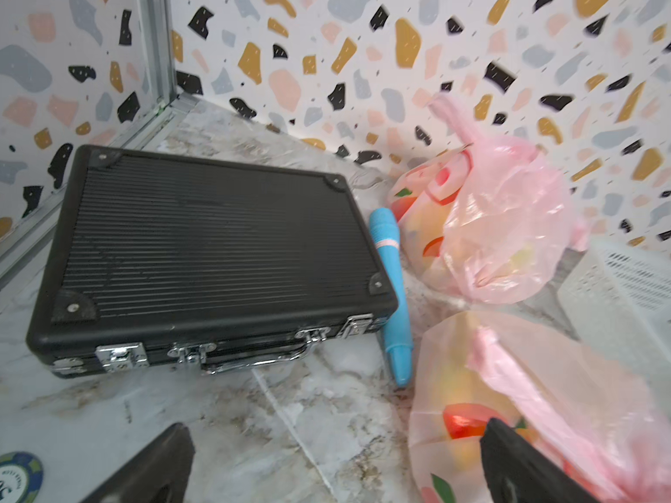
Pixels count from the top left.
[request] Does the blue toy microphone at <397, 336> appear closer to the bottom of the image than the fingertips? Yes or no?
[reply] No
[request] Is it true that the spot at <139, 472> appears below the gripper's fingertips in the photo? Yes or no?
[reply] Yes
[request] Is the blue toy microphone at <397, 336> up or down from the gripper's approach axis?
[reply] Down
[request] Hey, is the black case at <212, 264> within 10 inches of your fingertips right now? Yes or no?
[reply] Yes
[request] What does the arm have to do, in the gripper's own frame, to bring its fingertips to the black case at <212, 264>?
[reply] Left: 4.2 inches; down: 0.9 inches; forward: 6.5 inches
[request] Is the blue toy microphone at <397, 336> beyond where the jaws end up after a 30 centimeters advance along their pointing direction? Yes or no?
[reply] No
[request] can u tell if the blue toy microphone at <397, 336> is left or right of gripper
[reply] Right
